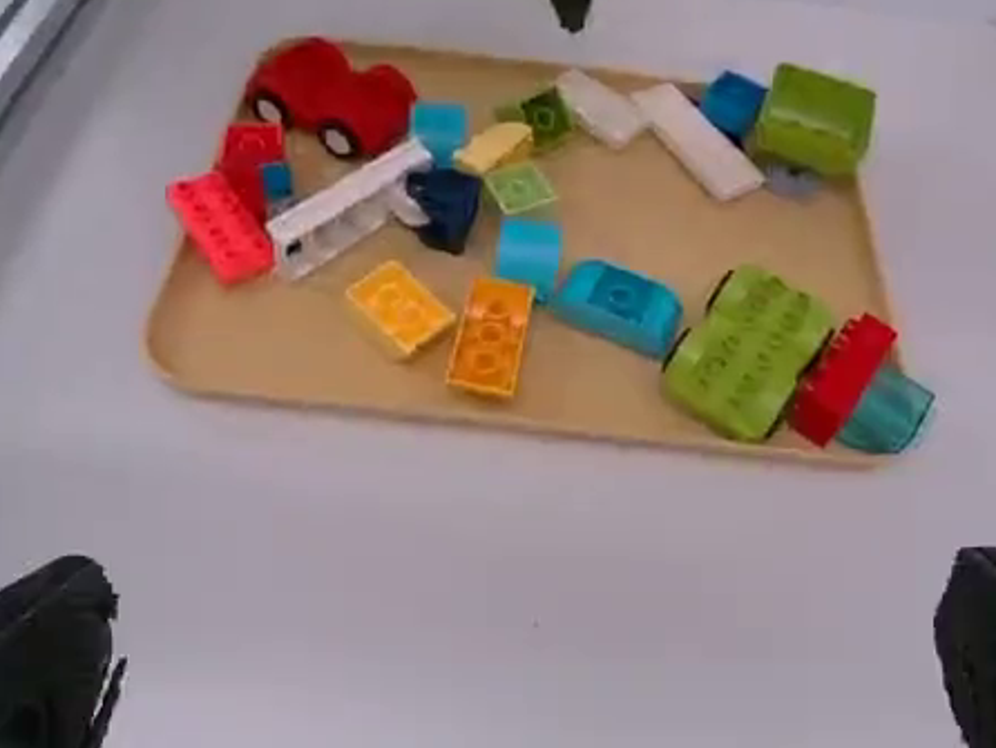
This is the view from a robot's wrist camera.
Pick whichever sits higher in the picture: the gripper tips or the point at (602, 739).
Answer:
the gripper tips
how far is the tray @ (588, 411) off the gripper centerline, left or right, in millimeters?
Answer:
29 millimeters to the right
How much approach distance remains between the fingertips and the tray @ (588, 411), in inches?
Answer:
around 11.4 inches
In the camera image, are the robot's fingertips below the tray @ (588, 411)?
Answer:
yes
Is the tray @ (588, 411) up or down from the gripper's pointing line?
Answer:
down
